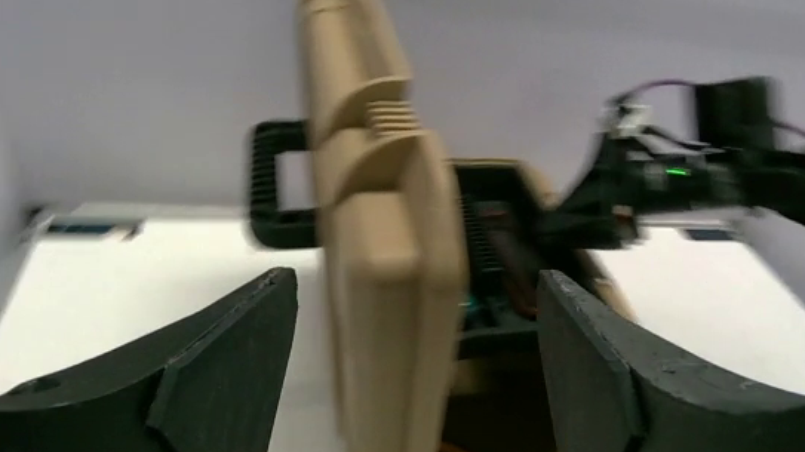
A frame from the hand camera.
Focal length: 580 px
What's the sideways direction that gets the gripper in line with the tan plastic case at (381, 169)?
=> left
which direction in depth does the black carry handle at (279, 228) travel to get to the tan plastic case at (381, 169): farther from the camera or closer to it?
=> closer
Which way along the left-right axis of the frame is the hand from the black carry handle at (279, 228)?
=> right
